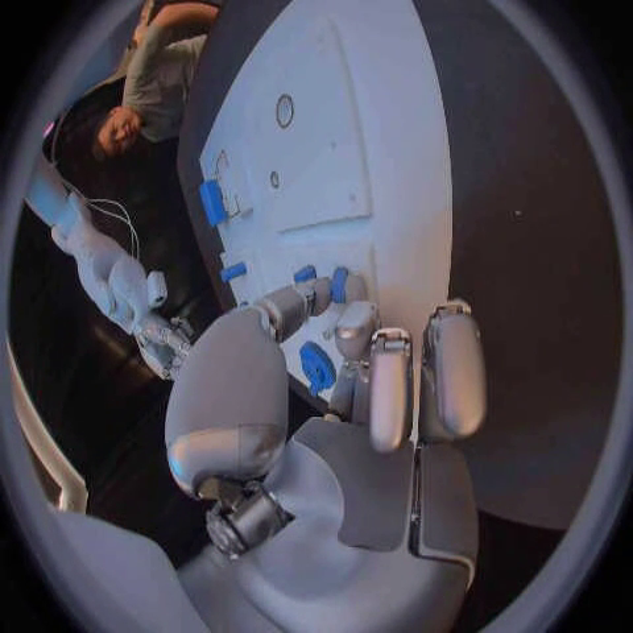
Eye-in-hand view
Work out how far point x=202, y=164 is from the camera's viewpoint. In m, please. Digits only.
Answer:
0.245
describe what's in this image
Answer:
A wrist view of a grey robot hand reaching over a pale board with several blue parts on it, with another robot arm and a person off to the left.
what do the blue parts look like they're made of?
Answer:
plastic, by the look of it
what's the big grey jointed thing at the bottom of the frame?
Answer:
a robot hand
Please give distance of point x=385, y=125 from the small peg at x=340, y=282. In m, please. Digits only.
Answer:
0.090
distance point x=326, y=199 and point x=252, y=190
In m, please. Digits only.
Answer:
0.111
